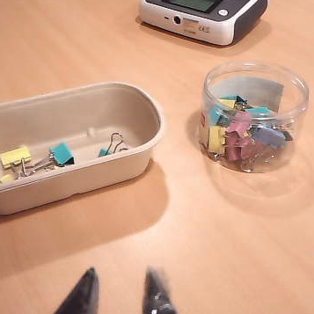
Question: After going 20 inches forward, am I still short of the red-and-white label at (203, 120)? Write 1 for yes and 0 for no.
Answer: 0

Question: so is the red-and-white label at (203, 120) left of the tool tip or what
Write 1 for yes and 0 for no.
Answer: 0

